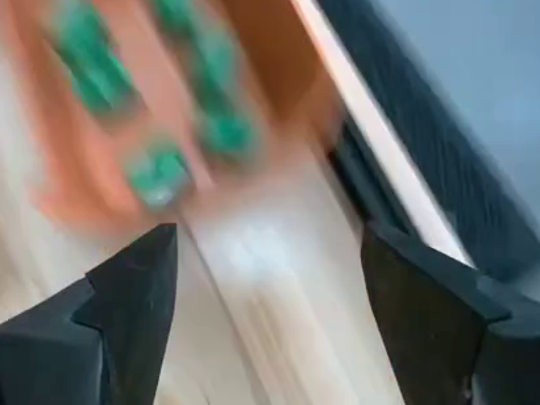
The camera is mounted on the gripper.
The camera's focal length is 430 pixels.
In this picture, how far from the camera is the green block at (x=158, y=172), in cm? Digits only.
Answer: 24.5
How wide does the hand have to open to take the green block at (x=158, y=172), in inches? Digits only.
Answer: 1.3
